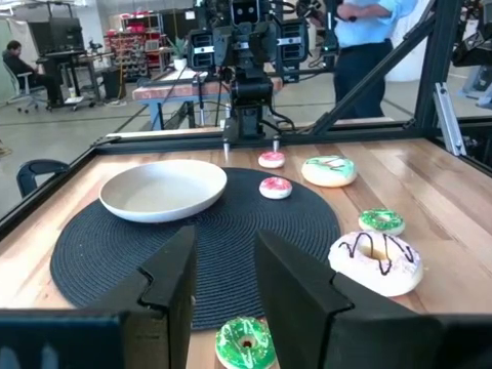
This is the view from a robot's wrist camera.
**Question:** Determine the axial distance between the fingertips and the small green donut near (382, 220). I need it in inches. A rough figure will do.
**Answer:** 11 inches

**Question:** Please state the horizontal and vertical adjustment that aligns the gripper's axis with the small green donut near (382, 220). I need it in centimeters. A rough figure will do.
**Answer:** 21 centimeters to the right, 12 centimeters down

